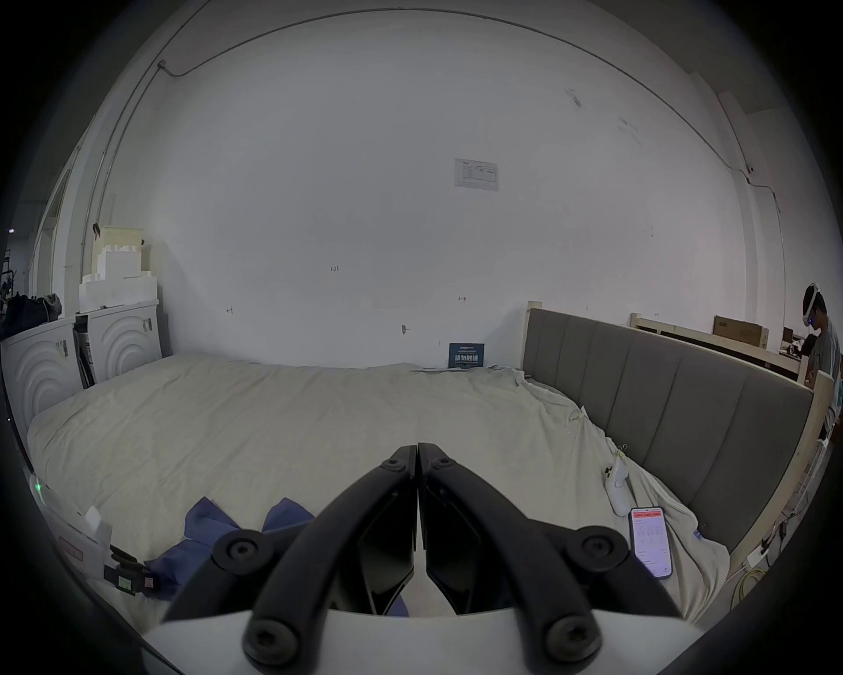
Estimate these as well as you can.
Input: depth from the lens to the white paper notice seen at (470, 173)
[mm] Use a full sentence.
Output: The estimated depth of the white paper notice seen at (470, 173) from the camera is 1039 millimeters.
